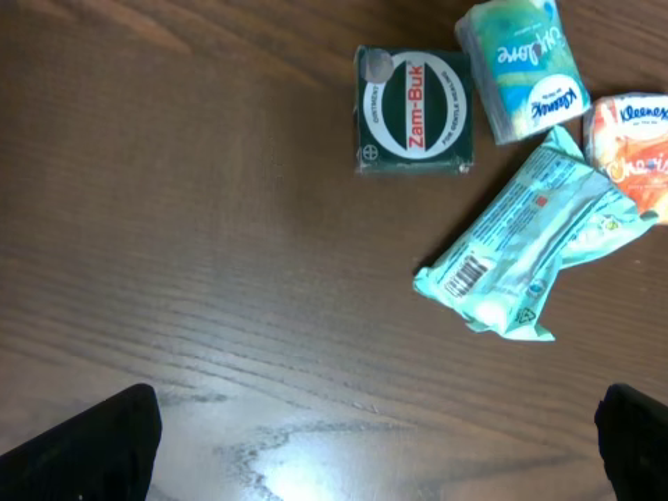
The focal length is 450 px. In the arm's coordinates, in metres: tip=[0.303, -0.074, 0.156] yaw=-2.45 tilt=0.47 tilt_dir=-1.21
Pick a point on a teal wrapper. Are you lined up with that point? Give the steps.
Teal wrapper: pixel (560, 220)
Spot straight below the gripper: (327, 307)
Gap right in the image ≈ 0.121 m
Gap up in the image ≈ 0.049 m
Image right, in the arm's axes = (cos(yaw), sin(yaw)) = (cos(-2.45), sin(-2.45)) = (-0.770, -0.638)
Image up, in the arm's axes = (-sin(yaw), cos(yaw)) = (0.638, -0.770)
Move = gap right × image right + gap up × image up = 0.121 × (-0.770, -0.638) + 0.049 × (0.638, -0.770) = (-0.062, -0.115) m
Target = tip + move = (0.303, -0.074) + (-0.062, -0.115) = (0.241, -0.189) m
Distance to move = √((-0.062)² + (-0.115)²) = 0.131 m
Lined up (within 0.02 m)? 0.131 ≥ 0.02, so no
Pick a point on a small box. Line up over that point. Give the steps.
Small box: pixel (415, 82)
Spot straight below the gripper: (327, 307)
Gap right in the image ≈ 0.043 m
Gap up in the image ≈ 0.121 m
Image right, in the arm's axes = (cos(yaw), sin(yaw)) = (cos(-2.45), sin(-2.45)) = (-0.770, -0.638)
Image up, in the arm's axes = (-sin(yaw), cos(yaw)) = (0.638, -0.770)
Move = gap right × image right + gap up × image up = 0.043 × (-0.770, -0.638) + 0.121 × (0.638, -0.770) = (0.044, -0.121) m
Target = tip + move = (0.303, -0.074) + (0.044, -0.121) = (0.347, -0.195) m
Distance to move = √(0.044² + (-0.121)²) = 0.129 m
Lined up before the move (within 0.02 m)? 0.129 ≥ 0.02, so no
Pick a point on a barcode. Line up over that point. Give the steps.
Barcode: pixel (473, 269)
Spot straight below the gripper: (327, 307)
Gap right in the image ≈ 0.077 m
Gap up in the image ≈ 0.022 m
Image right, in the arm's axes = (cos(yaw), sin(yaw)) = (cos(-2.45), sin(-2.45)) = (-0.770, -0.638)
Image up, in the arm's axes = (-sin(yaw), cos(yaw)) = (0.638, -0.770)
Move = gap right × image right + gap up × image up = 0.077 × (-0.770, -0.638) + 0.022 × (0.638, -0.770) = (-0.045, -0.066) m
Target = tip + move = (0.303, -0.074) + (-0.045, -0.066) = (0.258, -0.140) m
Distance to move = √((-0.045)² + (-0.066)²) = 0.080 m
Lined up before the move (within 0.02 m)? 0.080 ≥ 0.02, so no
